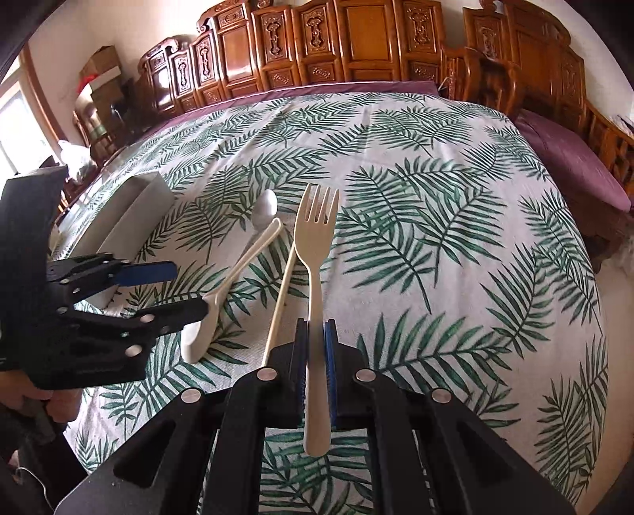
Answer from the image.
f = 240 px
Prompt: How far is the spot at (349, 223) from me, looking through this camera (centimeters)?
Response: 22.2 cm

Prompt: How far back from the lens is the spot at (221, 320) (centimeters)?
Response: 18.9 cm

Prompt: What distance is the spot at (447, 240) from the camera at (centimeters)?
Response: 19.2 cm

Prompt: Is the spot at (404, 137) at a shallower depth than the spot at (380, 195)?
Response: no

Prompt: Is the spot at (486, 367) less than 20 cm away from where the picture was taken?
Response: yes

